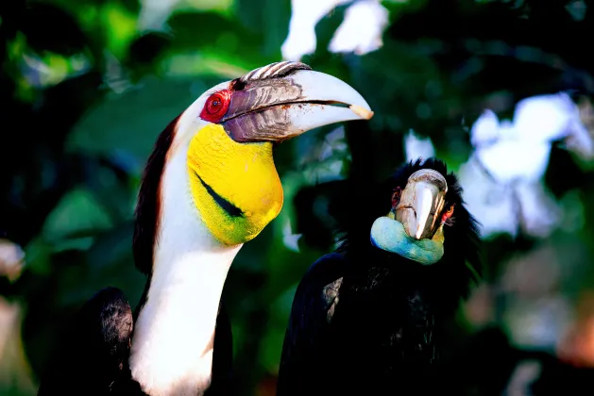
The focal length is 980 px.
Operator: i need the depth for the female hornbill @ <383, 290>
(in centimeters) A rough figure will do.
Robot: 116 centimeters
